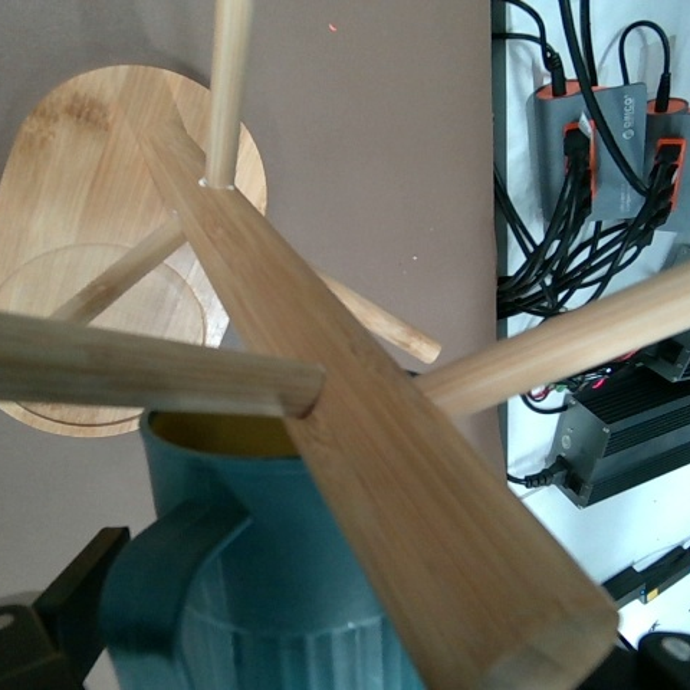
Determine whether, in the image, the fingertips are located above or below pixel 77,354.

Below

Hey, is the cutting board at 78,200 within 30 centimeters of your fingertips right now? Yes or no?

Yes

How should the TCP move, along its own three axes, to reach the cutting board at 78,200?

11.6 centimeters to the left, 12.7 centimeters up and 12.4 centimeters forward

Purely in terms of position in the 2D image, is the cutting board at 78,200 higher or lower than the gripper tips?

Higher

